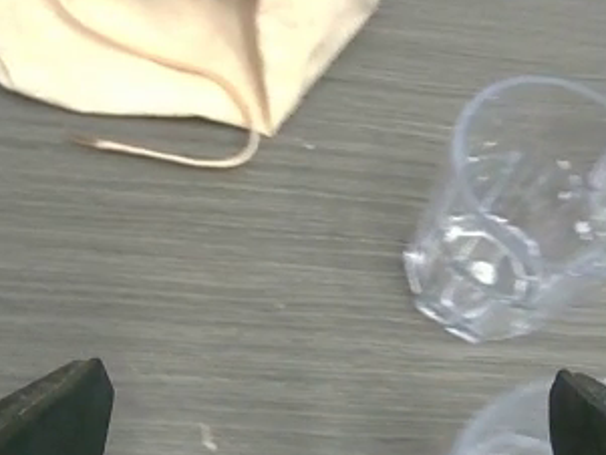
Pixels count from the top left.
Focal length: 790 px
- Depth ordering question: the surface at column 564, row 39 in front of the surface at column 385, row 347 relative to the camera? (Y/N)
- N
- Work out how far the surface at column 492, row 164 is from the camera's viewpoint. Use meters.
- Its depth is about 0.355 m.
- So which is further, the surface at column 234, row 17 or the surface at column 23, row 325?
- The surface at column 234, row 17 is more distant.
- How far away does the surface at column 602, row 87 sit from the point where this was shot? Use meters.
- I'd estimate 0.423 m.
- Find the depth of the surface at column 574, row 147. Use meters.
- I'd estimate 0.370 m.
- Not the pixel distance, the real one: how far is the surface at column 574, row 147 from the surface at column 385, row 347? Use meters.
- It's about 0.135 m.
